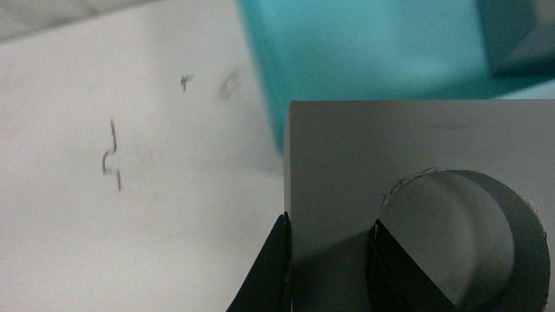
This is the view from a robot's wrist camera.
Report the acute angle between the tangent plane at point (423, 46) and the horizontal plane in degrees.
1 deg

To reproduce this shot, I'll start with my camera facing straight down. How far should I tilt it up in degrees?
18 deg

